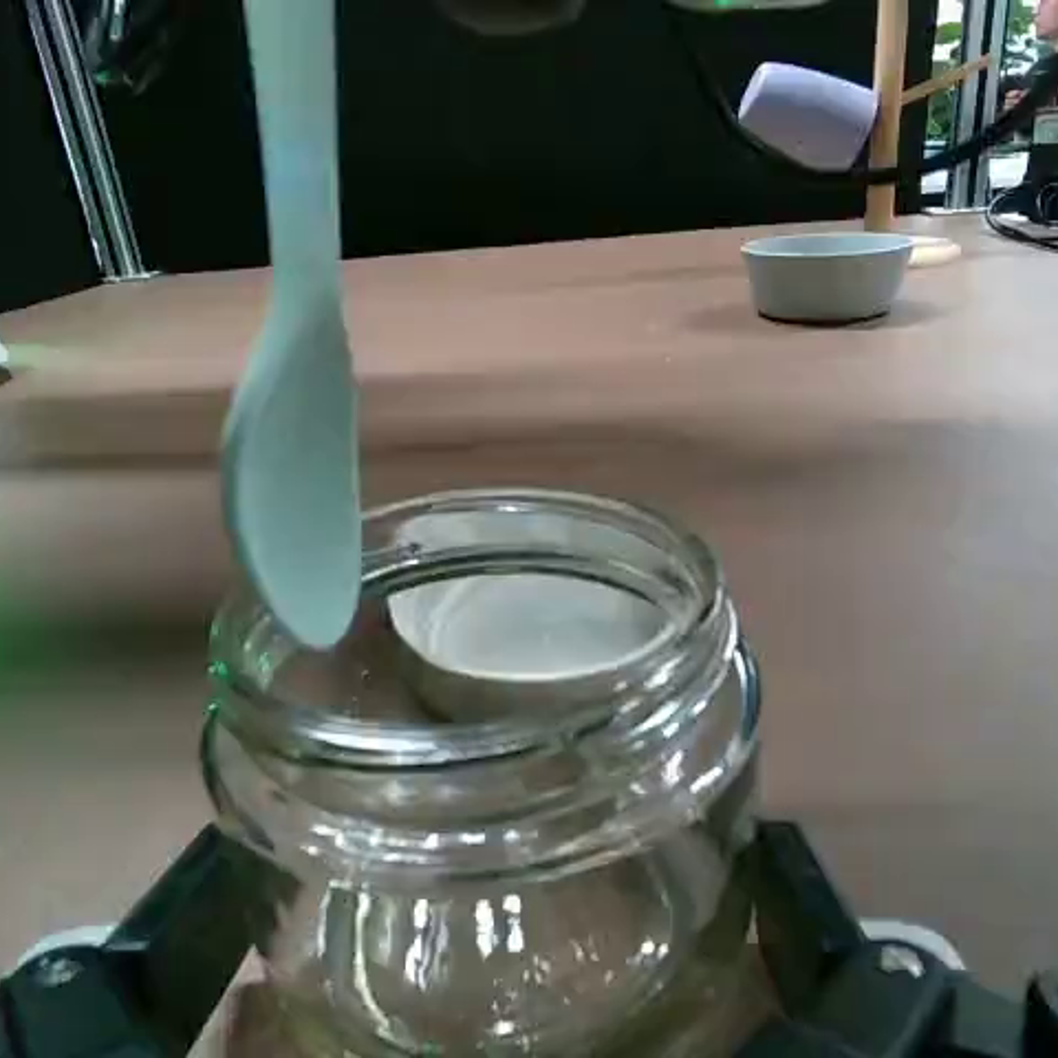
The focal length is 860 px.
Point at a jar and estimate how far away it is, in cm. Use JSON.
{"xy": [490, 794], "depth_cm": 10.7}
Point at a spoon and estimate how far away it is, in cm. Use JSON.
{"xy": [287, 435], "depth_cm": 12.1}
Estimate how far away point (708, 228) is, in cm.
113.5
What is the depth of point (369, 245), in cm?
115.9
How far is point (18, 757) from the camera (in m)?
0.213
